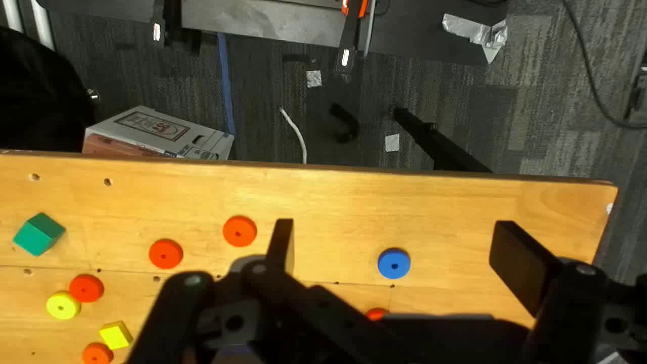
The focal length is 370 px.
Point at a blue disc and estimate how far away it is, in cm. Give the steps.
Position in the image: (394, 263)
Endpoints: (377, 263), (410, 263)
Size in pixels = 410 - 377 = 33 px
Actual size: about 3.8 cm
Distance = focal length * actual size / size in pixels = 370 * 3.8 / 33 = 42.6 cm
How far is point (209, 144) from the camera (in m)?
1.132
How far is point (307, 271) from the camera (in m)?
0.446
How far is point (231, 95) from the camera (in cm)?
123.1
